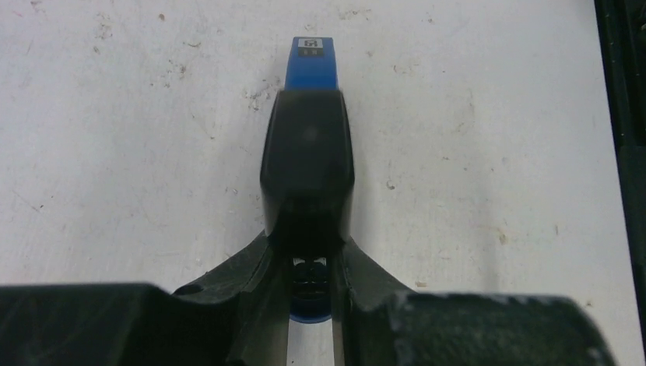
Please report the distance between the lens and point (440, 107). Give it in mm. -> 237 mm from the camera.
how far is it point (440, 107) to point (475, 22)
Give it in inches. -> Straight line: 3.3 in.
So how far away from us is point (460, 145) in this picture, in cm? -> Looks like 23.2 cm.
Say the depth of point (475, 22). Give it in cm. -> It's 26.3 cm away.
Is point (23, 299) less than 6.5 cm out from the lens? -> Yes.
